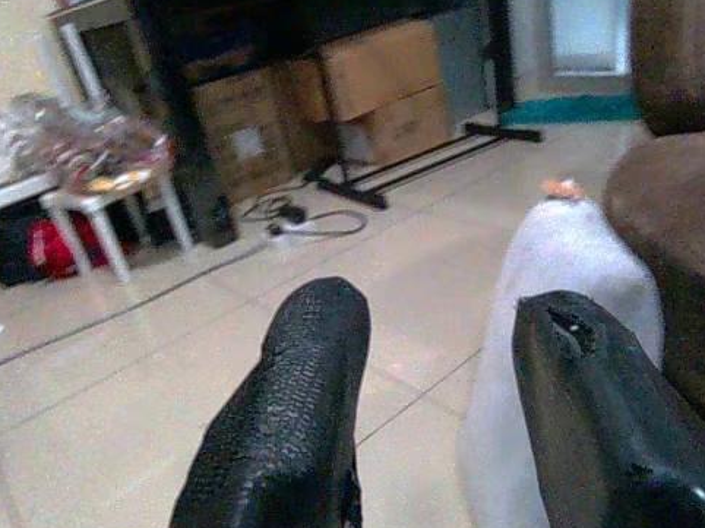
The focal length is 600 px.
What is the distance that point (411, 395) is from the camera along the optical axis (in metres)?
1.008

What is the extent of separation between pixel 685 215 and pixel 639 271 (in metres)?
0.082

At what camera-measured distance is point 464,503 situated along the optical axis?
791mm

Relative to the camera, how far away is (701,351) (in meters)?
0.547

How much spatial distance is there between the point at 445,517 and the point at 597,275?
16.93 inches

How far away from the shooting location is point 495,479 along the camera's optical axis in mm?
658

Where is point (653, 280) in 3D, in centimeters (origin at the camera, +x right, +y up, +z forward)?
(30.0, -1.6, 57.9)

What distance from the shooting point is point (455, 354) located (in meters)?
1.083

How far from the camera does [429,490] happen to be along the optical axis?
824 mm

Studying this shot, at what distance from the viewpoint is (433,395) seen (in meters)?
0.997

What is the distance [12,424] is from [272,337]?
131.8 cm

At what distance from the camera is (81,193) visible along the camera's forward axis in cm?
157.4

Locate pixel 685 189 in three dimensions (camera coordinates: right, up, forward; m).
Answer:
(0.332, 0.074, 0.575)

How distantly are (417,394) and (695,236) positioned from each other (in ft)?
1.892

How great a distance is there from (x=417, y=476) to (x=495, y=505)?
0.203 meters

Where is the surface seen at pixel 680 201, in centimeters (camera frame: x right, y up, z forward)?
(32.3, 6.2, 56.7)

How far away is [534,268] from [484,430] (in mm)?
206

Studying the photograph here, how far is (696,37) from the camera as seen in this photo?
681 mm
